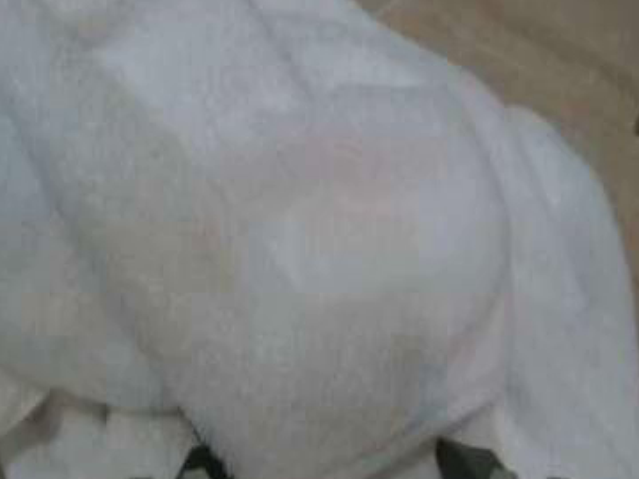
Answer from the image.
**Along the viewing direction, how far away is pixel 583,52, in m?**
0.439 m

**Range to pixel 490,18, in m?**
0.450 m

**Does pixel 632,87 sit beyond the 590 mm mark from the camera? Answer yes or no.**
no

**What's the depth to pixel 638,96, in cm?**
41.8 cm

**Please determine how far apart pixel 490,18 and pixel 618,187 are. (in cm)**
14.2 cm

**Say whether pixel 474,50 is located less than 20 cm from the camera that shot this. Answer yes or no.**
no

